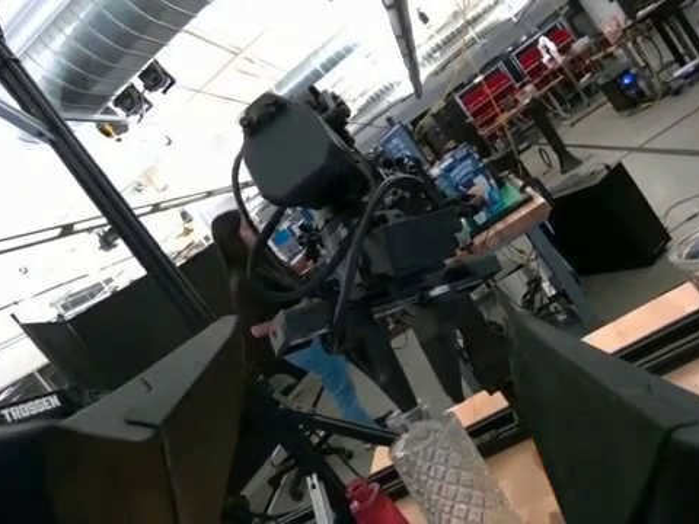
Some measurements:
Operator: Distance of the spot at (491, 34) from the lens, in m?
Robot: approx. 4.771 meters
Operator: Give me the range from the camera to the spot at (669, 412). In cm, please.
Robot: approx. 6.1 centimeters
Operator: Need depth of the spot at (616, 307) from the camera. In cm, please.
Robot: approx. 237.9 centimeters
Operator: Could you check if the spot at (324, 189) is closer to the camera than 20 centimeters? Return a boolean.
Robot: false
